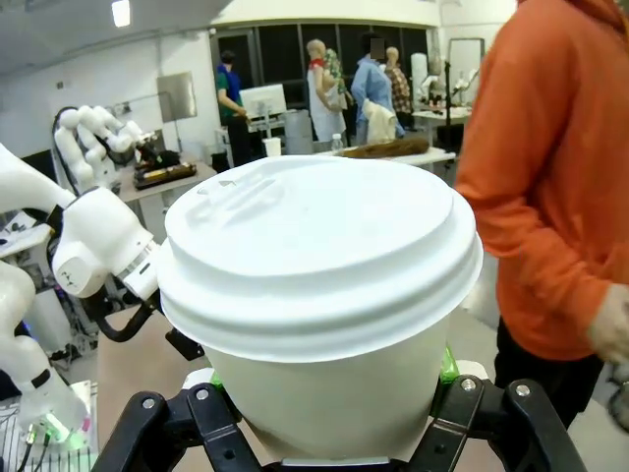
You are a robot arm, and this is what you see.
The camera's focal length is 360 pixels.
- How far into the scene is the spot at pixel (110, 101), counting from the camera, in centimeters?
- Approximately 500.9 centimeters.
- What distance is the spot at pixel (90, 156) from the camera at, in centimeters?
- Approximately 240.3 centimeters.
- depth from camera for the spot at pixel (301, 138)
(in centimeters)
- Approximately 473.1 centimeters.
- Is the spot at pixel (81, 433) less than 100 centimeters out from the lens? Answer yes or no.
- Yes.
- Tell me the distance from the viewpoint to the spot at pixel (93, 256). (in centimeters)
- Approximately 45.5 centimeters.
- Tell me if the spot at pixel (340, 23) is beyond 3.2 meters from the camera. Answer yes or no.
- Yes.
